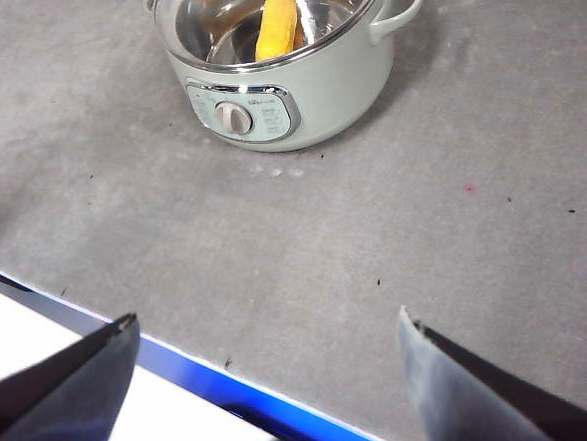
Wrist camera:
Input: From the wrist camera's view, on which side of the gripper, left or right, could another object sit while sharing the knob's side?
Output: Left
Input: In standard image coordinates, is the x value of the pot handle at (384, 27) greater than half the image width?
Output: Yes
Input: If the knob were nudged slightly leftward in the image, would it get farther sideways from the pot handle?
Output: Yes
